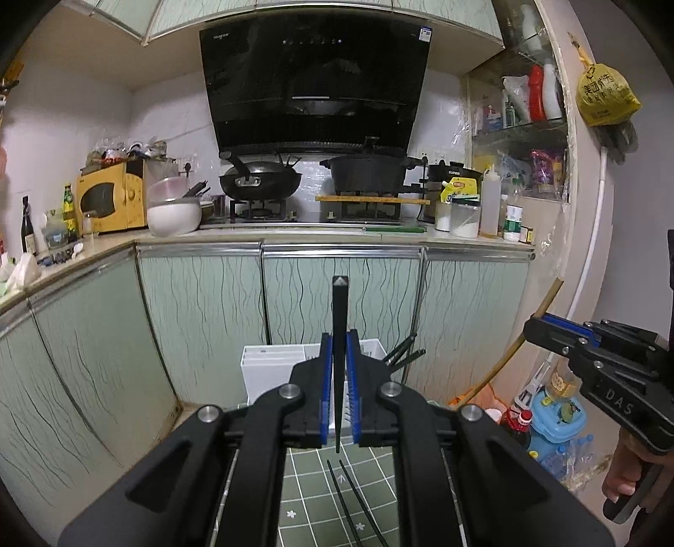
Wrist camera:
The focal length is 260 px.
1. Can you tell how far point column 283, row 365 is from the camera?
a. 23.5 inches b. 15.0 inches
b.
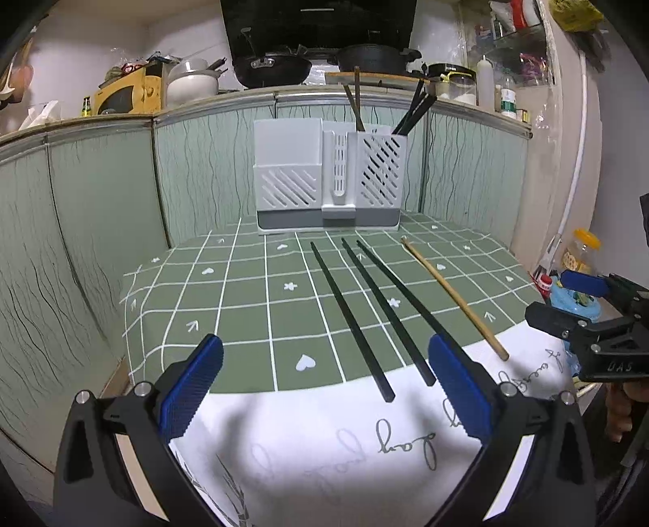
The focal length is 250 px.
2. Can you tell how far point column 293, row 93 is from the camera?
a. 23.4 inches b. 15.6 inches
a.
